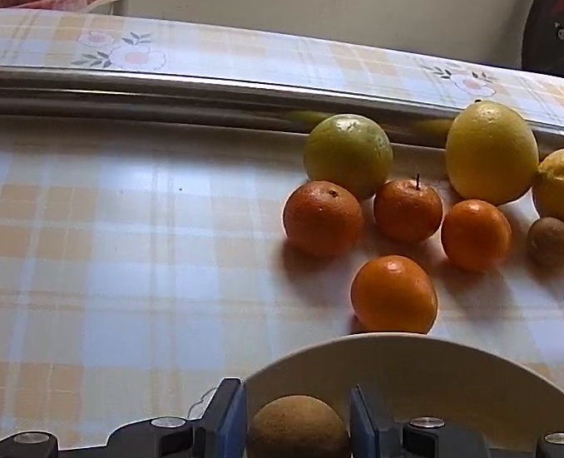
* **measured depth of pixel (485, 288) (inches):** 12.3
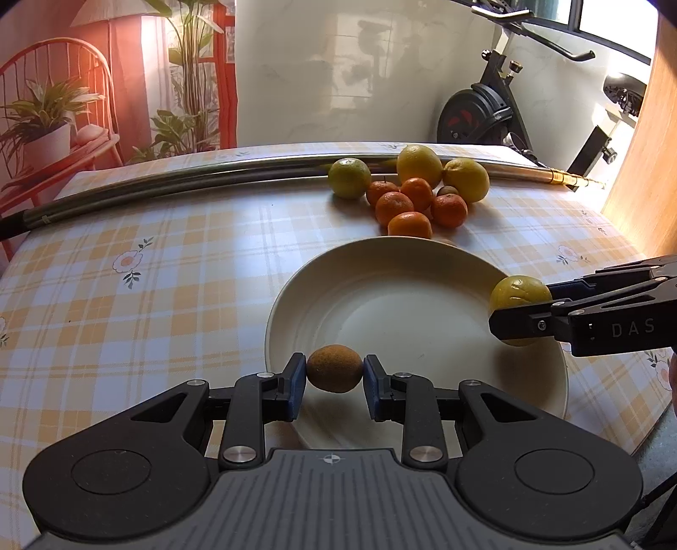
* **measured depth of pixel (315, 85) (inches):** 48.4
